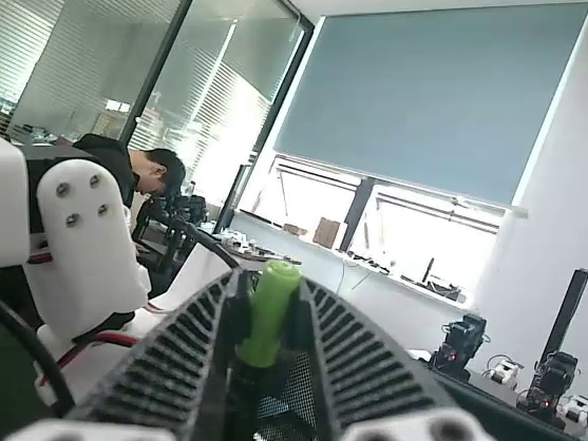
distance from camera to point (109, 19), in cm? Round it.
Estimated at 236 cm.
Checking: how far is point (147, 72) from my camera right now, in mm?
Looks like 2483 mm.
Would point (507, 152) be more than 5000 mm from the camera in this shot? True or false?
false
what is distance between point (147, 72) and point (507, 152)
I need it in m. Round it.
Straight line: 1.79 m.
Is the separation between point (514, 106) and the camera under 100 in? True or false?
true
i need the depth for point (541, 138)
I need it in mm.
Roughly 1881 mm.
